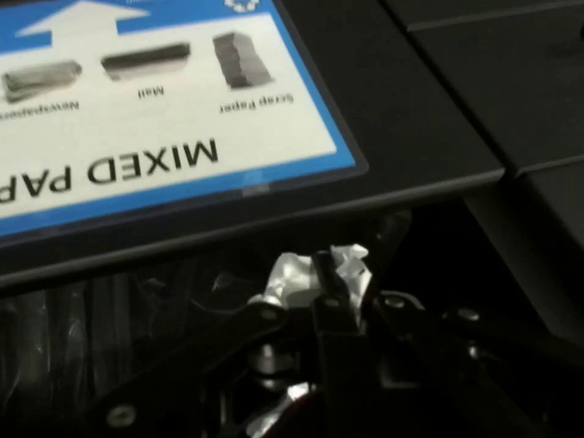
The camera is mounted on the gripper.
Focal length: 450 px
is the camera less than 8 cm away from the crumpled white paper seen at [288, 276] No.
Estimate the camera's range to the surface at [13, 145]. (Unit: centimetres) 24.4 cm.
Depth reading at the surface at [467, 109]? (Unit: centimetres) 28.8 cm.
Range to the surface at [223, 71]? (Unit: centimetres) 29.2 cm.
